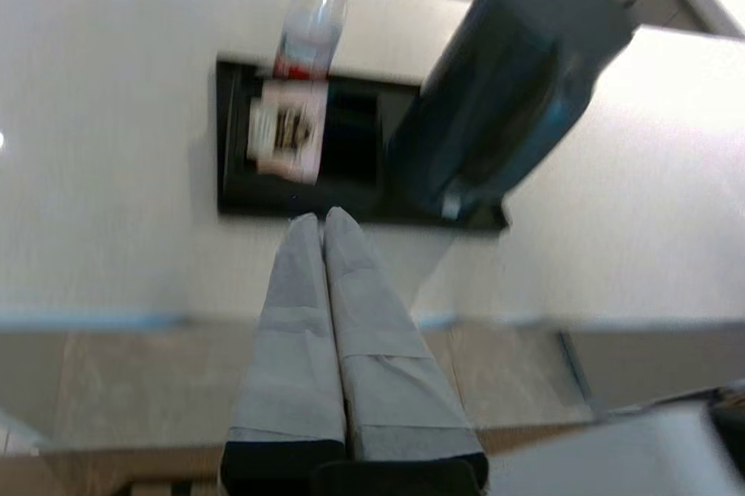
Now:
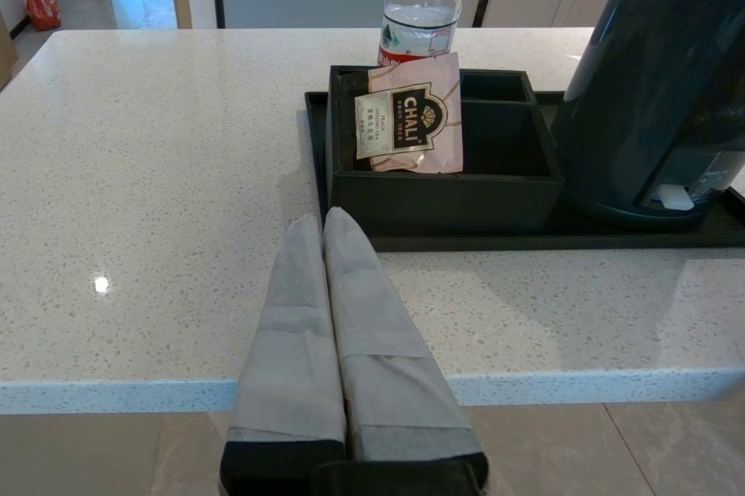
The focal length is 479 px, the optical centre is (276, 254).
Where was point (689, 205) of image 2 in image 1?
[458, 208]
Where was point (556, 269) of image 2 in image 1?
[372, 240]
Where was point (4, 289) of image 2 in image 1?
out of view
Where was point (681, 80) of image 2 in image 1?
[460, 137]
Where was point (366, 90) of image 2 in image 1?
[260, 97]
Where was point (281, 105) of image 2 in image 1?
[194, 61]
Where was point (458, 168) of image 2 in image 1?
[315, 176]
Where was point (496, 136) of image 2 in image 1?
[351, 139]
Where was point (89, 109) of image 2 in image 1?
[14, 46]
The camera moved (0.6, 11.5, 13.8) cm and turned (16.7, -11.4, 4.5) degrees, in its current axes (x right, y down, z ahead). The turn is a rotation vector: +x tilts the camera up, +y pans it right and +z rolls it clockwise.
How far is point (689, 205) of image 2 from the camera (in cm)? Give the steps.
In image 1: (458, 208)
Lens distortion: small
Corrected for the turn = (458, 208) rotated by (-16.7, 11.4, -4.5) degrees = (582, 332)
Disparity in y = 332 - 205 = 127 px
Pixels from centre = 332 - 254 = 78 px
Depth = (focal length * move down - pixels from centre * move ahead) / disparity = (479 * 11.5 - 78 * 13.8) / 127 = (5508.5 - 1076.4) / 127 = 4432.1 / 127 = 34.9 cm
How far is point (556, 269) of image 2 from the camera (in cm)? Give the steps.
In image 1: (372, 240)
Lens distortion: small
Corrected for the turn = (372, 240) rotated by (-16.7, 11.4, -4.5) degrees = (487, 374)
Disparity in y = 374 - 269 = 105 px
Pixels from centre = 374 - 254 = 120 px
Depth = (focal length * move down - pixels from centre * move ahead) / disparity = (479 * 11.5 - 120 * 13.8) / 105 = (5508.5 - 1656) / 105 = 3852.5 / 105 = 36.7 cm
